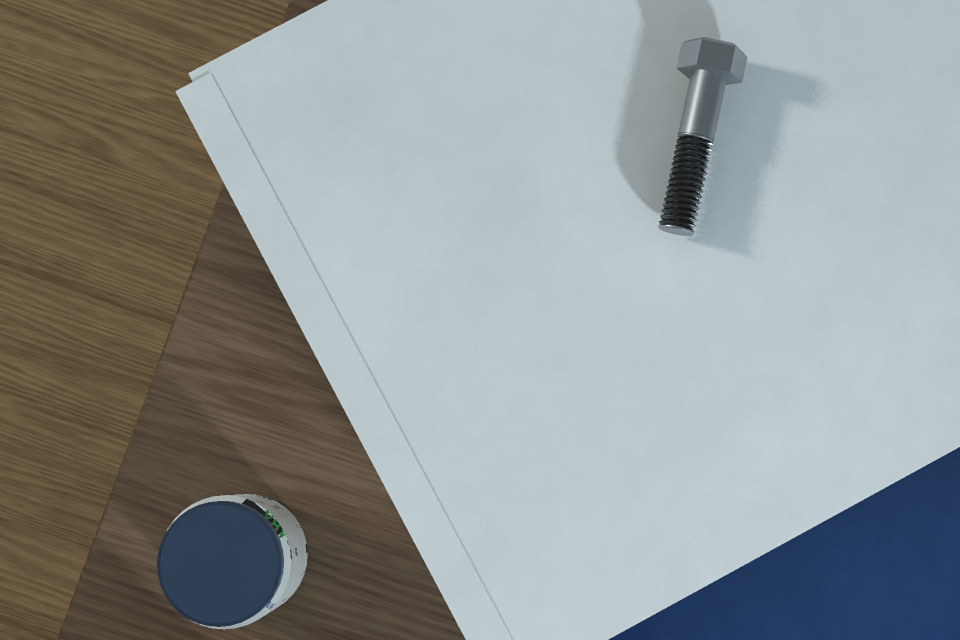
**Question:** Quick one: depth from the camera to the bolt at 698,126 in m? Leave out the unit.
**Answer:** 0.519

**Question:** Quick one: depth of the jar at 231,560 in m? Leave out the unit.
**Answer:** 0.851

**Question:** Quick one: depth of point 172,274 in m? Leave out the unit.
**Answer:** 1.787

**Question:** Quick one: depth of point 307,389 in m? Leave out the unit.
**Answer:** 0.971

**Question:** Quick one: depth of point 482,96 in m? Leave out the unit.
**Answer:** 0.535

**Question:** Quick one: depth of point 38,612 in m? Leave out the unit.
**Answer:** 1.751

